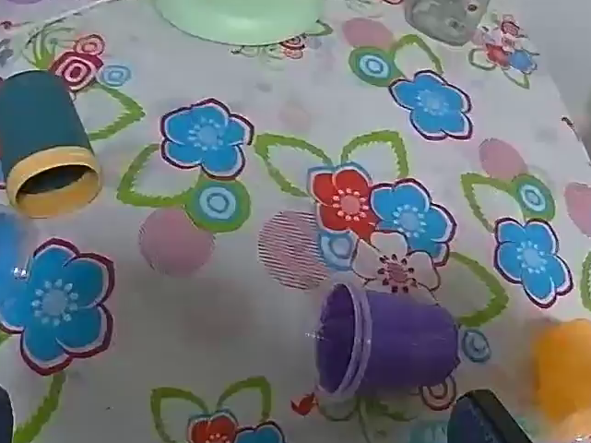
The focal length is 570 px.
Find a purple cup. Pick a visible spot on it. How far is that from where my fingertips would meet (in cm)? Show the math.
Where the fingertips would meet: at (225, 374), depth ≈ 13.1 cm
Purple cup: at (376, 340), depth ≈ 30.4 cm
Forward = object depth - fingertip depth = 30.4 - 13.1 = 17.3 cm
Right of the fingertips ≈ 8.4 cm
Down from the fingertips ≈ 2.8 cm
Distance = sqrt(forward^2 + right^2 + down^2) = sqrt(17.3^2 + 8.4^2 + 2.8^2) = 19.4 cm
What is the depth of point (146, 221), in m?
0.410
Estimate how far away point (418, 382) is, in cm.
32.4
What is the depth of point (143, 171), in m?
0.433
